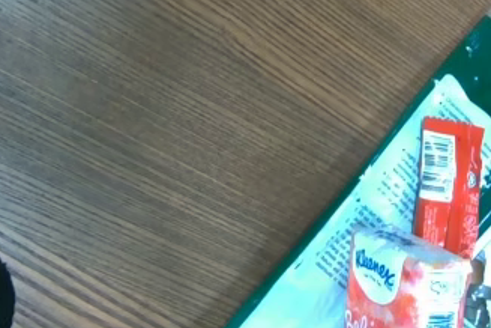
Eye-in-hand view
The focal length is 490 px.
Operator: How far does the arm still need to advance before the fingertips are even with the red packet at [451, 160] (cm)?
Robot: 12.6 cm.
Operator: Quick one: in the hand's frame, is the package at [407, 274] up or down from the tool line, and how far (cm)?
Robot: Down 6.9 cm.
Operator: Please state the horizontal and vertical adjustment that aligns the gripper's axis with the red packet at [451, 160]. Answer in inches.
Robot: Right 3.4 in, then down 2.0 in.
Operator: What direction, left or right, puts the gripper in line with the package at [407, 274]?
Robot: Right.
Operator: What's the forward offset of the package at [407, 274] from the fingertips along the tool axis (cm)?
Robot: 7.1 cm.
